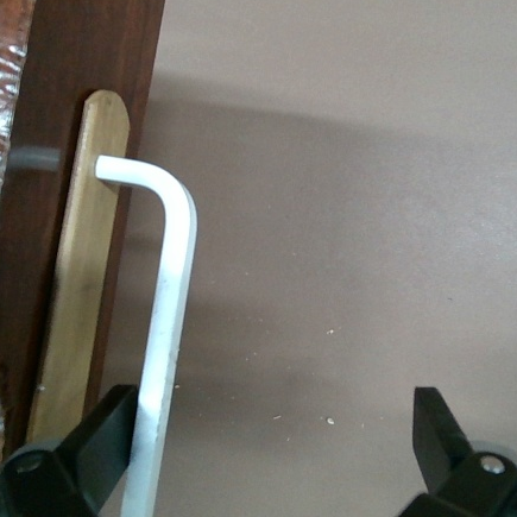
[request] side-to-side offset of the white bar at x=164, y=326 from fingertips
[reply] 1.3 in to the left
